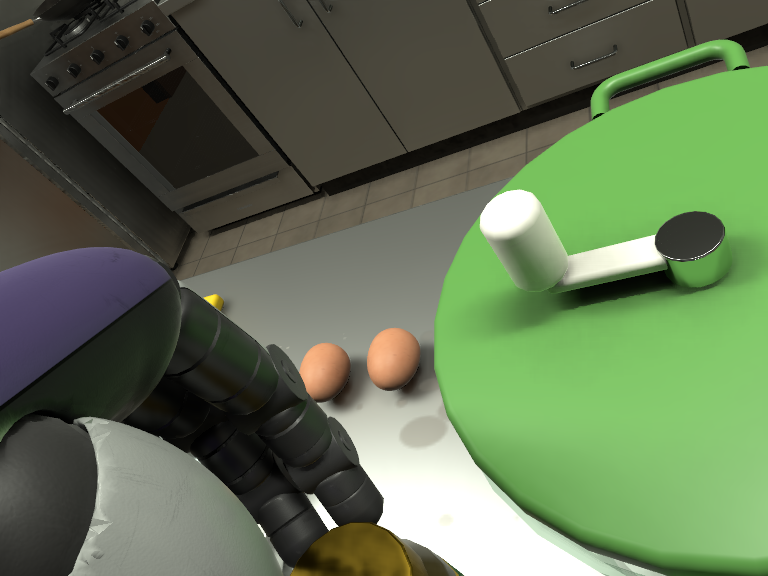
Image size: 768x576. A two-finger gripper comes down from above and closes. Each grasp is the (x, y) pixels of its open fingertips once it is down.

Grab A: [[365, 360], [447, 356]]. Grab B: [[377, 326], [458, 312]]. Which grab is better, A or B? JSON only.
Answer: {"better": "A", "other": "misses"}

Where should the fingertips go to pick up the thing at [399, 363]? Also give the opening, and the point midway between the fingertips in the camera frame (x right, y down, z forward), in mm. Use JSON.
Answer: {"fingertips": [[362, 373], [443, 359]], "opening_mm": 77, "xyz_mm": [15, 65, 555]}

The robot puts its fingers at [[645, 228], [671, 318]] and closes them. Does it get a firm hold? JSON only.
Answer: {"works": true}

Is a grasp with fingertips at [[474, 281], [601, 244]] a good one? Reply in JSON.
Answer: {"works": true}

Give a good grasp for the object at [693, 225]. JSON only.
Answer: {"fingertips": [[548, 311], [573, 206]]}

